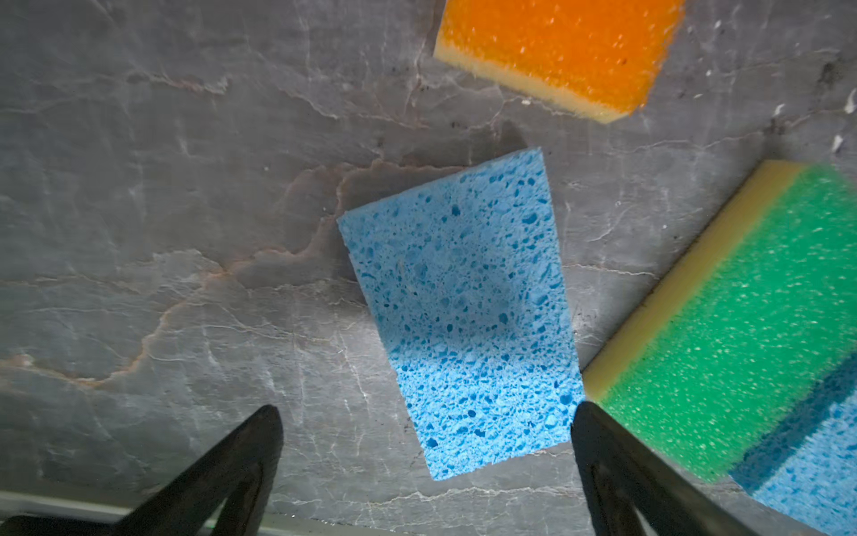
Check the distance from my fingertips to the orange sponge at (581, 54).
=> About 0.118 m straight-line.
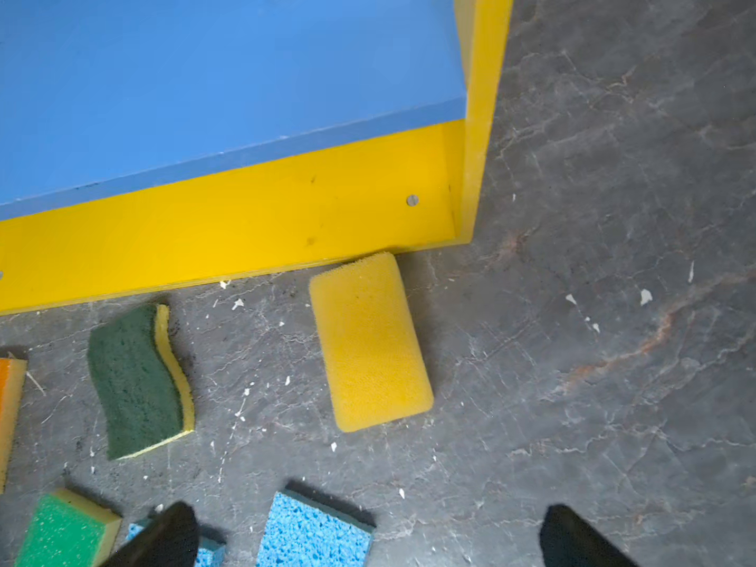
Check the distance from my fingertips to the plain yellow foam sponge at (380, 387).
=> About 0.152 m straight-line.
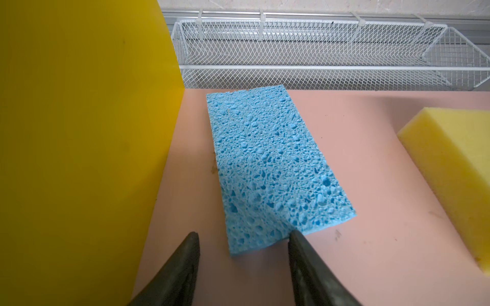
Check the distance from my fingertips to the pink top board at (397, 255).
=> About 0.090 m straight-line.
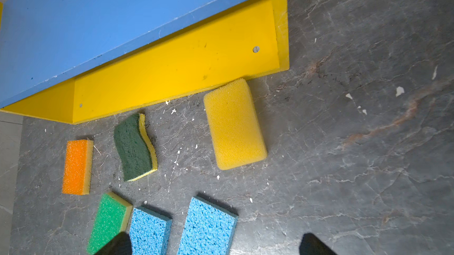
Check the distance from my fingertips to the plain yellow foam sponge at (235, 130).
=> About 0.168 m straight-line.
